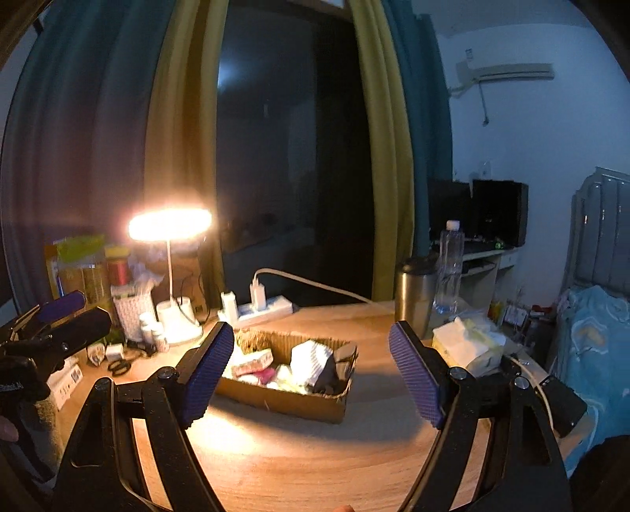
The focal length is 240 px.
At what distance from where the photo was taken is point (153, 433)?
0.148ft

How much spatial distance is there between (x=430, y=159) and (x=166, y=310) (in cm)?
157.3

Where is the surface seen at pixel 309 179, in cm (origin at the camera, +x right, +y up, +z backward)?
(-0.6, 32.6, -97.9)

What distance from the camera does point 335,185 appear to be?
101.5cm

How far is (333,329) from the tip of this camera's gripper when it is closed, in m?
0.437

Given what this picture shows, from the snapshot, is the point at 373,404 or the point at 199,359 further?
the point at 373,404

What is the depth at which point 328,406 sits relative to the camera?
0.267m

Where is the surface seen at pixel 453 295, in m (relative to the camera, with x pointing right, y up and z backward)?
(0.359, -0.096, -0.528)

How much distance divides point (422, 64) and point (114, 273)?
1972 mm

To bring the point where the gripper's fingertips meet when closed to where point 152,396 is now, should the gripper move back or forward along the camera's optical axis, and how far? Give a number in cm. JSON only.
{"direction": "back", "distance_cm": 7.0}

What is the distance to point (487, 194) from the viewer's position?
4.536 ft

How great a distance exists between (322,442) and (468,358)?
257 mm

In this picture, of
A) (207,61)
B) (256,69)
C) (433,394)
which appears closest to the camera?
(433,394)

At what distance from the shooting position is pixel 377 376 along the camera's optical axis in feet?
1.222

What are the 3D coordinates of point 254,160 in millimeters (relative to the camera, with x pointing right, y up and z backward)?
(-219, 380, -877)

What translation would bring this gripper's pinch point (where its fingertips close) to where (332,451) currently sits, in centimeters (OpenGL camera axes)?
(2.7, -21.0, -10.6)

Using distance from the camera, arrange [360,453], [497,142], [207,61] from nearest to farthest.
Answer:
[360,453] < [207,61] < [497,142]

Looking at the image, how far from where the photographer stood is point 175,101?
0.534 m

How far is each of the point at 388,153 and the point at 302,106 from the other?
438mm

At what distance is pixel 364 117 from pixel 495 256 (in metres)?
1.177

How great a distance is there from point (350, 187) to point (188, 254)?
0.730 meters

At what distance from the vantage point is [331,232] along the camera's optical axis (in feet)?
3.422

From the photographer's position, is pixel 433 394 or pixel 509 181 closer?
pixel 433 394

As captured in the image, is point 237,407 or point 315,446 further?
point 237,407

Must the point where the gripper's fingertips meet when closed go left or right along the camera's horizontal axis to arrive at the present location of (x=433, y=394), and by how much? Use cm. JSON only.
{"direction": "right", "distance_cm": 4.3}

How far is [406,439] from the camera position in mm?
235

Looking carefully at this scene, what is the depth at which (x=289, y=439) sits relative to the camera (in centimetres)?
25.8
